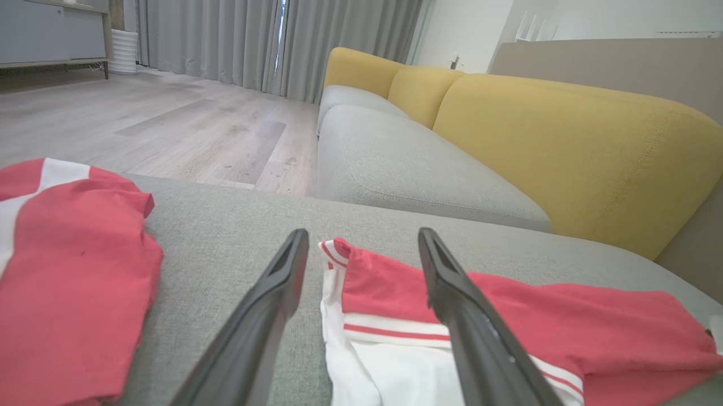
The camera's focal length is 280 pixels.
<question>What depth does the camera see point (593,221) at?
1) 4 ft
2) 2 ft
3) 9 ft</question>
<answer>2) 2 ft</answer>
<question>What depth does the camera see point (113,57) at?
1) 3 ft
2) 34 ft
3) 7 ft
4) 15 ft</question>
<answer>3) 7 ft</answer>
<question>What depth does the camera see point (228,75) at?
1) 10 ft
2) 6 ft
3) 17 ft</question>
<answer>1) 10 ft</answer>
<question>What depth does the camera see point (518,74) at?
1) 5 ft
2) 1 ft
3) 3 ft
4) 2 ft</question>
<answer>1) 5 ft</answer>
